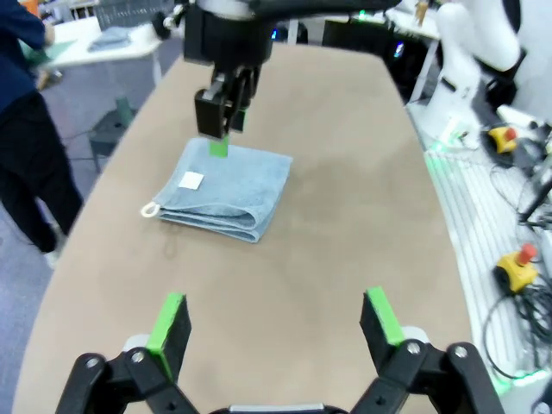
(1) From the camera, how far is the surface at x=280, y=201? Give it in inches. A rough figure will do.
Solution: 19
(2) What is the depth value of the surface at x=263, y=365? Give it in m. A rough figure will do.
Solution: 0.33
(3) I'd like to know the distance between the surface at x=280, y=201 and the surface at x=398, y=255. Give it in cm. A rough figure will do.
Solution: 19
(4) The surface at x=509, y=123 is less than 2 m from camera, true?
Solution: Yes.
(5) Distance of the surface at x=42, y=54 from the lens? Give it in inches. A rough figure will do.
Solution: 34
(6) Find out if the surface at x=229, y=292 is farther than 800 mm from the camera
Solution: No.
